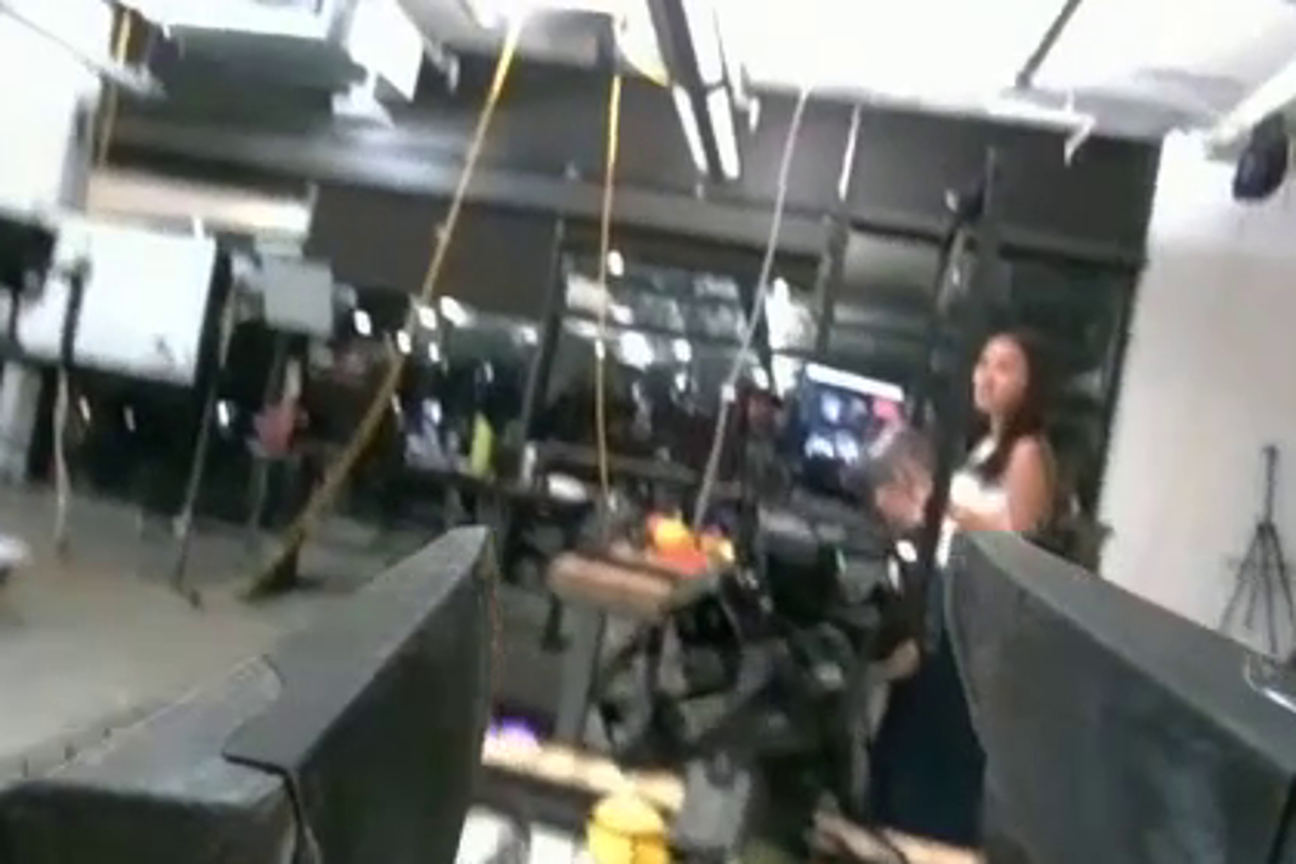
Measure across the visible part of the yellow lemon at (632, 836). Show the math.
Physical size ≈ 6.0 cm
Edges: (587, 846), (666, 830)
Size in the image = √((666 − 587)² + (846 − 830)²) = 81 px
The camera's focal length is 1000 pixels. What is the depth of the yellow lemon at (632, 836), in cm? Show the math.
Distance from the camera = focal length × physical size / size in the image = 1000 × 6.0 / 81 = 74.1 cm
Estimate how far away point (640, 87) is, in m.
4.636
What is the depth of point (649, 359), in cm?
450.0
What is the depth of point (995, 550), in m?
0.097
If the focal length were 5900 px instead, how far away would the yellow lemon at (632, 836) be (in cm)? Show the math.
Distance from the camera = focal length × physical size / size in the image = 5900 × 6.0 / 81 = 437.0 cm
